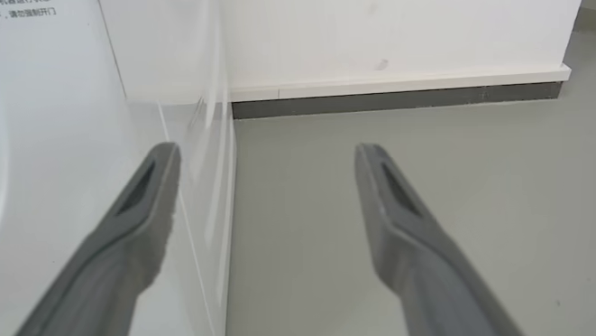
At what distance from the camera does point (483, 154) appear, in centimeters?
Roughly 85.3 centimeters
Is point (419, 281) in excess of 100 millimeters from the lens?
No
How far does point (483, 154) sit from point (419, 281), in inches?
Roughly 33.0 inches
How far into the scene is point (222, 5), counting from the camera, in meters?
Roughly 0.808 meters
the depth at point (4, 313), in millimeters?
Roughly 346 millimeters
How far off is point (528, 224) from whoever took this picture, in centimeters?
Roughly 72.3 centimeters
